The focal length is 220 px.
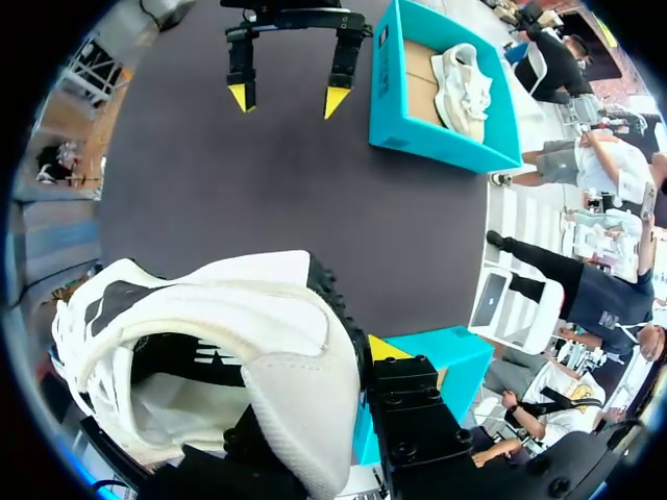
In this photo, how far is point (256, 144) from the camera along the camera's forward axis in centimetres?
33.7

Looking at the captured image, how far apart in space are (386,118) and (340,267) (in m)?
0.281

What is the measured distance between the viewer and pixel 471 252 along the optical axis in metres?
0.493

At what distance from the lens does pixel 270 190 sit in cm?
36.0

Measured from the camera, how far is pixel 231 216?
0.350m

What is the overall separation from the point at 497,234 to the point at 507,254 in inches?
9.29

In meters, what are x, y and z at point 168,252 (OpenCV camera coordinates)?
(-0.355, -0.007, 0.325)

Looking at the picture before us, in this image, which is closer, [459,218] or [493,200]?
[459,218]

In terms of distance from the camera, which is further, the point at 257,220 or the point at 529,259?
the point at 529,259

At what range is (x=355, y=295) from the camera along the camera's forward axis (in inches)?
17.12

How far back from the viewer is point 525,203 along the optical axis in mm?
1595

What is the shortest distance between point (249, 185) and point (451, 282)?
0.489 m

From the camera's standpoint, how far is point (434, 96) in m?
0.391

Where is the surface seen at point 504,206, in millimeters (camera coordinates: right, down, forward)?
(1342, -426, 1507)

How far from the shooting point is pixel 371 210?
1.351 ft

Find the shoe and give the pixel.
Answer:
(210, 355)

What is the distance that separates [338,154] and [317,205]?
105 mm

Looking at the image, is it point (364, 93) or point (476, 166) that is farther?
point (476, 166)
